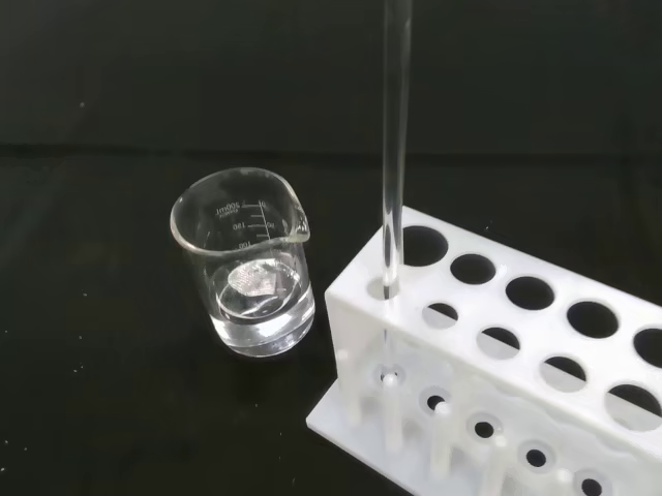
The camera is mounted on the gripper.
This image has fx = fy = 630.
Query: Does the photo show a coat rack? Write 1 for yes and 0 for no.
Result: 0
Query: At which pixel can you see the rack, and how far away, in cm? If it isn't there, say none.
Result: 497,362, 26.7 cm
